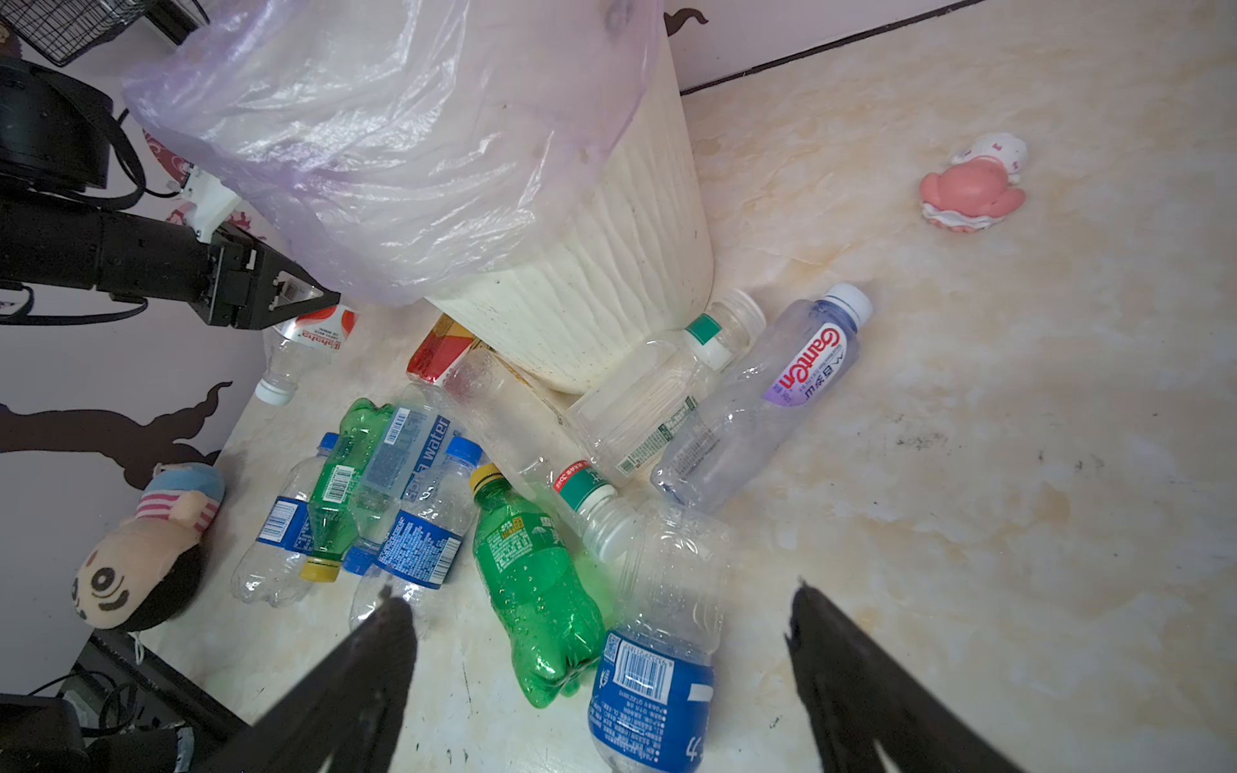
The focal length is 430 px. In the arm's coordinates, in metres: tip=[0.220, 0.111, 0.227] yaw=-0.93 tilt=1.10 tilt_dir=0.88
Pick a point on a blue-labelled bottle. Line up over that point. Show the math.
Blue-labelled bottle: pixel (652, 688)
Where the gripper would land: (759, 659)
Error right in the picture ≈ -0.047 m
Error up in the picture ≈ -0.013 m
Picture right, in the arm's axes = (cos(yaw), sin(yaw)) = (cos(-0.93), sin(-0.93)) = (0.598, -0.802)
Picture up, in the arm's axes = (-sin(yaw), cos(yaw)) = (0.802, 0.598)
Move = error right · picture right + error up · picture up = -0.047 · (0.598, -0.802) + (-0.013) · (0.802, 0.598) = (-0.039, 0.030) m
Goal = tip + move = (0.220, 0.111) + (-0.039, 0.030) = (0.181, 0.141) m
Length of the move = √((-0.039)² + 0.030²) = 0.049 m
Lined up before moving (within 0.02 m)? 0.049 ≥ 0.02, so no
